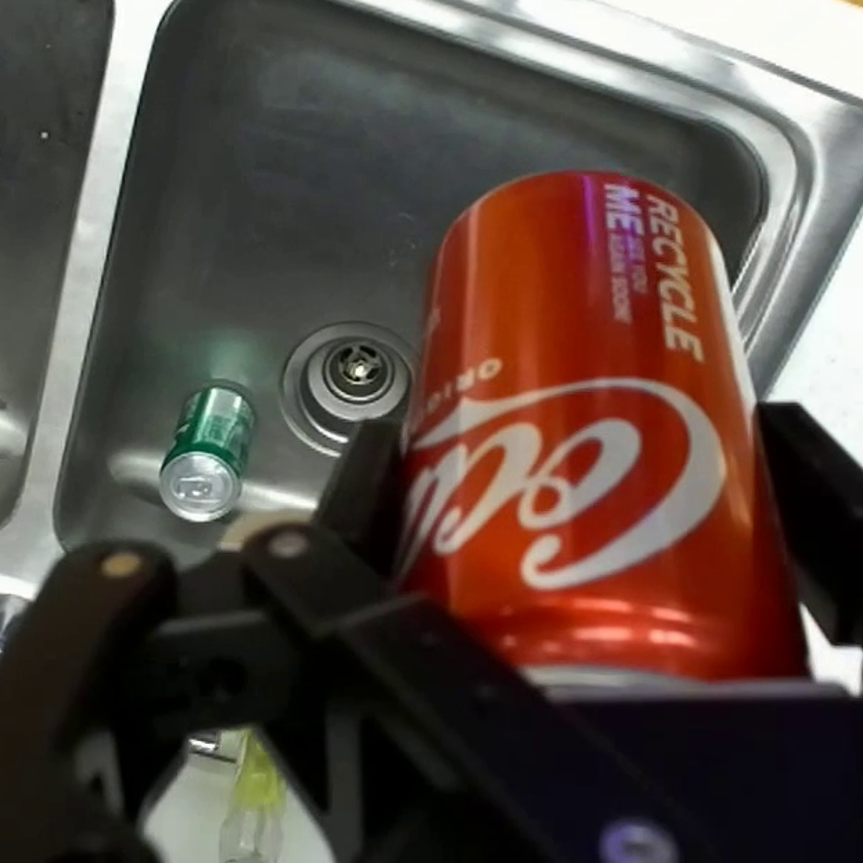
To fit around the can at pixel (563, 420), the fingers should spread 0.051 m.
